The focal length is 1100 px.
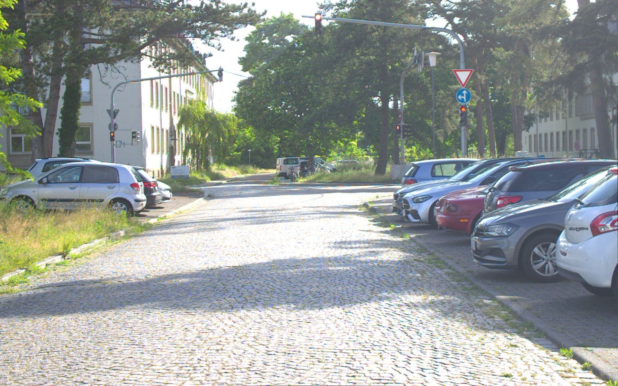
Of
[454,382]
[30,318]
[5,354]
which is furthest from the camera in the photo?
[30,318]

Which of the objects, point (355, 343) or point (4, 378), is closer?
point (4, 378)

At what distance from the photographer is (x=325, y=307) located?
11.3 meters

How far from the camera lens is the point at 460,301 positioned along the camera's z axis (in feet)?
40.0

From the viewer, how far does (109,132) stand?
77077mm

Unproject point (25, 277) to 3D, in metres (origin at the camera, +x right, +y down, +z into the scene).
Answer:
(-3.79, 1.18, 14.85)

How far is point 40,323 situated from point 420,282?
510 cm

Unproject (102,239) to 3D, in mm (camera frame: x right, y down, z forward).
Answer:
(-3971, 969, 21421)

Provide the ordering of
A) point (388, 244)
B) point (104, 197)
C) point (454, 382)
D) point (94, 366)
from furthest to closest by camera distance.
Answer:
point (104, 197) > point (388, 244) > point (94, 366) > point (454, 382)

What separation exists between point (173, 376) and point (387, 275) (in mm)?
7017

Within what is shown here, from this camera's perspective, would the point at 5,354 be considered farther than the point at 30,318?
No

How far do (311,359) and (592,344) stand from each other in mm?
2542

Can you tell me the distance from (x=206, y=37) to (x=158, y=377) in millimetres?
39047

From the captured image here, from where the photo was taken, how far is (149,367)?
8.07 meters

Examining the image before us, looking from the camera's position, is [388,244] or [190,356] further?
[388,244]

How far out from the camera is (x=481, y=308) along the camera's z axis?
38.3ft

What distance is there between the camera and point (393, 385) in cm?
731

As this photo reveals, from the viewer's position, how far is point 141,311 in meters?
11.0

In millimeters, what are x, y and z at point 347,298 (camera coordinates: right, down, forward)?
(438, 1187, 11997)

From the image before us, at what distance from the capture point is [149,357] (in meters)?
8.39

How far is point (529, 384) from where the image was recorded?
25.0ft

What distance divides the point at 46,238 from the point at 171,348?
1093 cm

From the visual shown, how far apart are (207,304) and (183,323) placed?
1132 millimetres
